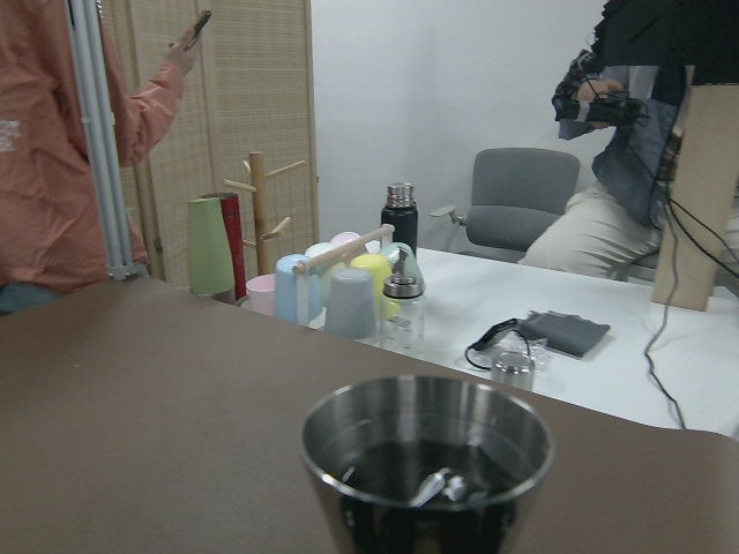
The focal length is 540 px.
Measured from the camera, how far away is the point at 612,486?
1.397 ft

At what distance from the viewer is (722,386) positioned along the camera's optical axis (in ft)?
2.471

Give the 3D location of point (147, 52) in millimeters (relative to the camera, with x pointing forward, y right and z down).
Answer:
(1373, -571, -583)

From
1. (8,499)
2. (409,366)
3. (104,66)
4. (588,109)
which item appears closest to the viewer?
(8,499)

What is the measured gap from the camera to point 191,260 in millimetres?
861

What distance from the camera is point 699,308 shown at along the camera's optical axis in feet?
3.256

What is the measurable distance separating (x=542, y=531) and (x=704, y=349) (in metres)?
0.628

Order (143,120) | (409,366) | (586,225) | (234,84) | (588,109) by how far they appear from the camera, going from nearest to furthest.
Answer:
1. (409,366)
2. (143,120)
3. (588,109)
4. (586,225)
5. (234,84)

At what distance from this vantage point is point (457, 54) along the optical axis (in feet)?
7.636

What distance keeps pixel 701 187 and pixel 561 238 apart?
362mm

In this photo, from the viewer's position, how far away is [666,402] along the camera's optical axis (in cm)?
71.8

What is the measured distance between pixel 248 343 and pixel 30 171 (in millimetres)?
471

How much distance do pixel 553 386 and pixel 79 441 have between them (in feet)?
1.930

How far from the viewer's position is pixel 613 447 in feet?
1.543

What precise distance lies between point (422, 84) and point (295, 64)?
79.0cm

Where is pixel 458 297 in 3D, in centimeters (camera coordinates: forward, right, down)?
(106.7, 17.6, 3.4)

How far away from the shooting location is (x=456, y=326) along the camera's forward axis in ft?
3.093

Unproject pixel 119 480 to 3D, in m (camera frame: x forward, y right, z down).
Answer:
(0.439, -0.206, 0.165)

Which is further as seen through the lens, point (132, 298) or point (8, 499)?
point (132, 298)

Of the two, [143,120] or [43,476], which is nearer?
[43,476]

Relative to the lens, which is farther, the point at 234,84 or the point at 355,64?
the point at 355,64

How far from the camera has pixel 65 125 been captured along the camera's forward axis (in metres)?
0.833

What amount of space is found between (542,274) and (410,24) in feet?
5.455
